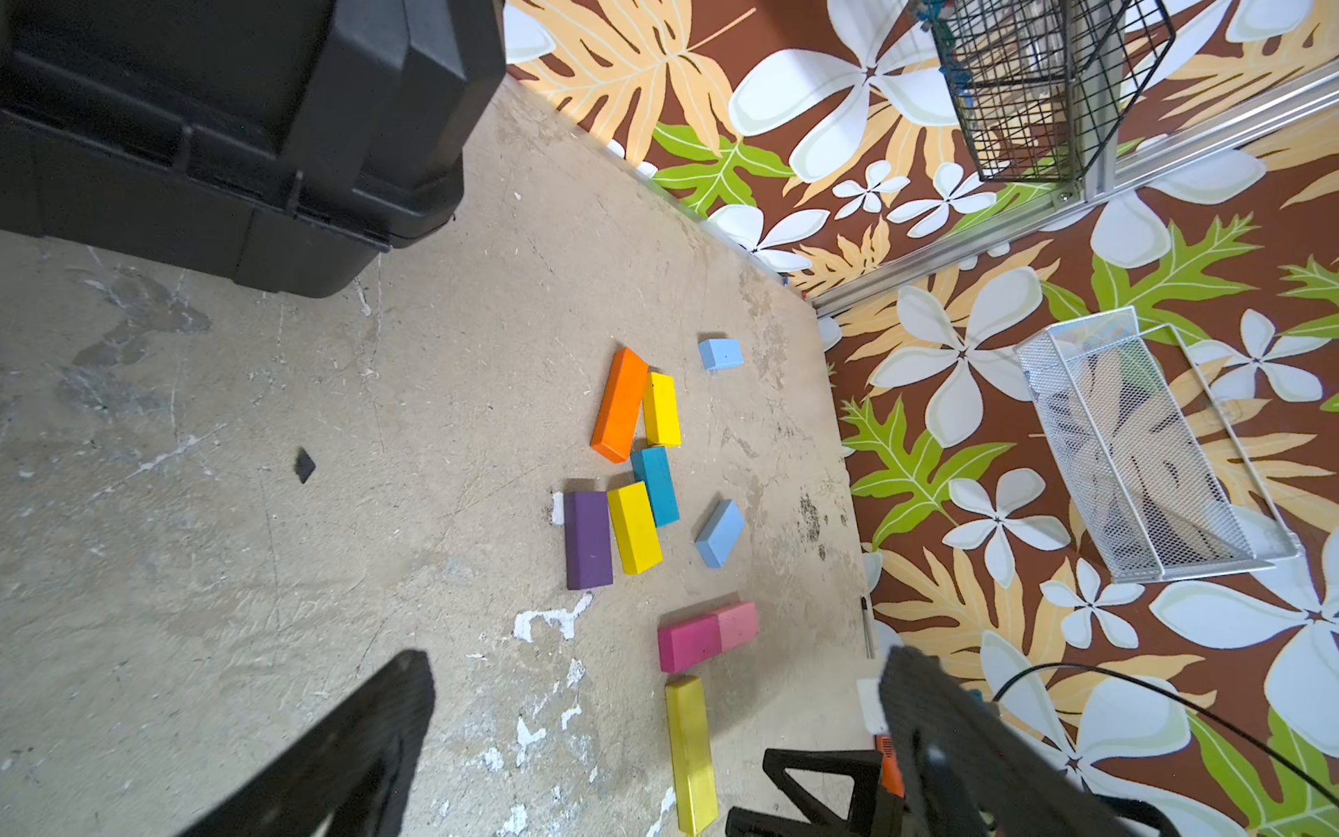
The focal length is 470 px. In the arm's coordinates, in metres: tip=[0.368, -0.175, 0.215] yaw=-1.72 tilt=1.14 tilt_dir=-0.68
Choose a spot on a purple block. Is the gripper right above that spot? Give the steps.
Purple block: pixel (583, 503)
Going straight down, the gripper lands at: (345, 659)
Offset right in the picture ~ 0.117 m
Offset up in the picture ~ 0.088 m
Picture right, in the arm's axes = (cos(yaw), sin(yaw)) = (cos(-1.72), sin(-1.72)) = (-0.149, -0.989)
Picture up, in the arm's axes = (-sin(yaw), cos(yaw)) = (0.989, -0.149)
Move = offset right * picture right + offset up * picture up = 0.117 * (-0.149, -0.989) + 0.088 * (0.989, -0.149) = (0.070, -0.129) m
Target = tip + move = (0.368, -0.175) + (0.070, -0.129) = (0.438, -0.304) m
Length of the move = sqrt(0.070**2 + (-0.129)**2) = 0.147 m
Lined up (within 0.02 m)? 0.147 >= 0.02, so no
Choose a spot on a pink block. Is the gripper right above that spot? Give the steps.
Pink block: pixel (736, 617)
Going straight down, the gripper lands at: (345, 659)
Offset right in the picture ~ 0.296 m
Offset up in the picture ~ 0.026 m
Picture right, in the arm's axes = (cos(yaw), sin(yaw)) = (cos(-1.72), sin(-1.72)) = (-0.149, -0.989)
Picture up, in the arm's axes = (-sin(yaw), cos(yaw)) = (0.989, -0.149)
Move = offset right * picture right + offset up * picture up = 0.296 * (-0.149, -0.989) + 0.026 * (0.989, -0.149) = (-0.018, -0.297) m
Target = tip + move = (0.368, -0.175) + (-0.018, -0.297) = (0.350, -0.472) m
Length of the move = sqrt((-0.018)**2 + (-0.297)**2) = 0.298 m
Lined up (within 0.02 m)? 0.298 >= 0.02, so no
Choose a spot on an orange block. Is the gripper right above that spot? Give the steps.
Orange block: pixel (616, 425)
Going straight down, the gripper lands at: (345, 659)
Offset right in the picture ~ 0.143 m
Offset up in the picture ~ 0.151 m
Picture right, in the arm's axes = (cos(yaw), sin(yaw)) = (cos(-1.72), sin(-1.72)) = (-0.149, -0.989)
Picture up, in the arm's axes = (-sin(yaw), cos(yaw)) = (0.989, -0.149)
Move = offset right * picture right + offset up * picture up = 0.143 * (-0.149, -0.989) + 0.151 * (0.989, -0.149) = (0.128, -0.164) m
Target = tip + move = (0.368, -0.175) + (0.128, -0.164) = (0.496, -0.339) m
Length of the move = sqrt(0.128**2 + (-0.164)**2) = 0.208 m
Lined up (within 0.02 m)? 0.208 >= 0.02, so no
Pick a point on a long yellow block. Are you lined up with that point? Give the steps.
Long yellow block: pixel (657, 399)
Going straight down, the gripper lands at: (345, 659)
Offset right in the picture ~ 0.187 m
Offset up in the picture ~ 0.187 m
Picture right, in the arm's axes = (cos(yaw), sin(yaw)) = (cos(-1.72), sin(-1.72)) = (-0.149, -0.989)
Picture up, in the arm's axes = (-sin(yaw), cos(yaw)) = (0.989, -0.149)
Move = offset right * picture right + offset up * picture up = 0.187 * (-0.149, -0.989) + 0.187 * (0.989, -0.149) = (0.157, -0.213) m
Target = tip + move = (0.368, -0.175) + (0.157, -0.213) = (0.525, -0.388) m
Length of the move = sqrt(0.157**2 + (-0.213)**2) = 0.265 m
Lined up (within 0.02 m)? 0.265 >= 0.02, so no
